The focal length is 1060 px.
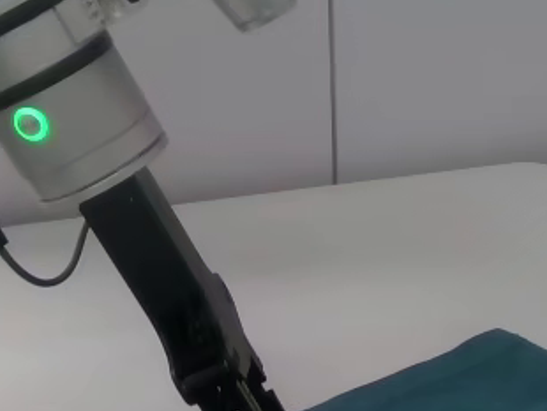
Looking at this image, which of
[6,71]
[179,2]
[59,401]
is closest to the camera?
[6,71]

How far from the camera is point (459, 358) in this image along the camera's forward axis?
577mm

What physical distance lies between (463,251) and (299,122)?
0.603 ft

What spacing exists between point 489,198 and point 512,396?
0.281 meters

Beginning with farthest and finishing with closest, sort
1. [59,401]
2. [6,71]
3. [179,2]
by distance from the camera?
[179,2]
[59,401]
[6,71]

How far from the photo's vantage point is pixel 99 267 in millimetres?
725

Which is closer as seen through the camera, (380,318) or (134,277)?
(134,277)

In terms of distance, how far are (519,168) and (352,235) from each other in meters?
0.185

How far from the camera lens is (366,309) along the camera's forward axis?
2.122 ft

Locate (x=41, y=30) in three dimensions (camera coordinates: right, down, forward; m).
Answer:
(-0.080, -0.060, 0.382)

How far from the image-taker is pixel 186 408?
0.558 meters

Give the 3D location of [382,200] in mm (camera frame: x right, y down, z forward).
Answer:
(82, -4, 809)

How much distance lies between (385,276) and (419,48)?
0.219 metres

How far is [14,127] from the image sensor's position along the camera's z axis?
391 mm

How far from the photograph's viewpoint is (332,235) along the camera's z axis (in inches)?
29.54

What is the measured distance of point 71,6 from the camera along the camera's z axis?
0.390 meters

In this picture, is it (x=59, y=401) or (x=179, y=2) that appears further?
(x=179, y=2)

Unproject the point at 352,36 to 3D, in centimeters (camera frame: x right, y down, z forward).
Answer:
(5.9, -12.7, 80.7)

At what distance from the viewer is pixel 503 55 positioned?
0.840 meters

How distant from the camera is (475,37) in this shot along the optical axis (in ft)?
2.719

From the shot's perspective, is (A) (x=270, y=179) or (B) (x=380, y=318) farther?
(A) (x=270, y=179)

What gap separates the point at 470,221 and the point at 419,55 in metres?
0.145

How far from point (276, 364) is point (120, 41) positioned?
296mm
